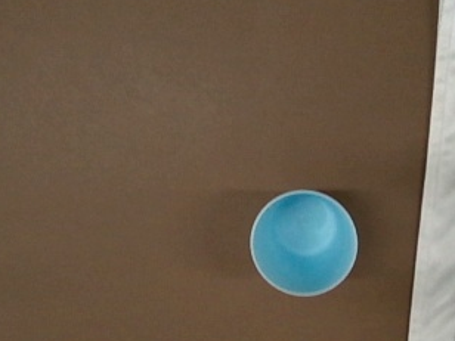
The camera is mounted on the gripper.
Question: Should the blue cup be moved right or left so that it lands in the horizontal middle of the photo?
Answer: left

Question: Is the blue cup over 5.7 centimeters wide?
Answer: Yes

